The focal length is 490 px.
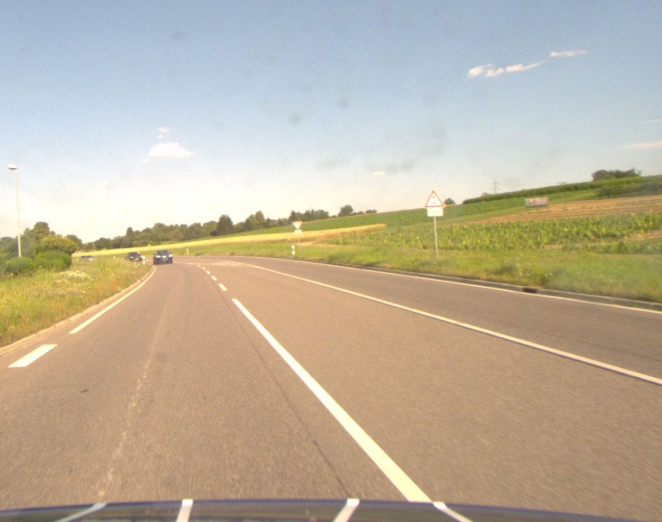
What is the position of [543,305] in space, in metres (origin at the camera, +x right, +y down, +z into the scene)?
(4.26, 0.97, 12.36)

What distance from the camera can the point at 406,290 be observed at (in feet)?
52.3

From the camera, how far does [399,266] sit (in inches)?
891

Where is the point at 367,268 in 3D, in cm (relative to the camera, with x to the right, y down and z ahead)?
(139, 37, 2525)

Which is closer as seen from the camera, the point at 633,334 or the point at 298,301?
the point at 633,334

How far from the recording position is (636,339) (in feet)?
29.0

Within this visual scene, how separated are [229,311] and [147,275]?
61.0 feet

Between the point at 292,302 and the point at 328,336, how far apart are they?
4925 mm

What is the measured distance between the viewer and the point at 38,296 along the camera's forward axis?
1211cm

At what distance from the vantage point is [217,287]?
61.6ft

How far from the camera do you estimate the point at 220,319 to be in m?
10.6

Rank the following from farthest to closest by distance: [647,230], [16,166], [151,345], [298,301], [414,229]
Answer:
[414,229]
[647,230]
[16,166]
[298,301]
[151,345]

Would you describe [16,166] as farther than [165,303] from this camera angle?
Yes

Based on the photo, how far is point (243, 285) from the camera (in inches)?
758

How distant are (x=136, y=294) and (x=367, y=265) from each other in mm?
12295

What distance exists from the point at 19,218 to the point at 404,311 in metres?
28.8

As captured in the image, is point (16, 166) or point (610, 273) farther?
point (16, 166)

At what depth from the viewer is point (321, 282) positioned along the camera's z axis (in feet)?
64.6

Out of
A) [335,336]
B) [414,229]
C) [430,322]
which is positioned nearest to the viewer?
[335,336]

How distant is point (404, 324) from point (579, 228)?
38329 mm

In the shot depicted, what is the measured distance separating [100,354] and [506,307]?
28.9ft

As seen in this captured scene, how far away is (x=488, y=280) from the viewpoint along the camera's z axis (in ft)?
53.5

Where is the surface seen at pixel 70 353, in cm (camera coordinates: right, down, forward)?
(-426, 155, 726)
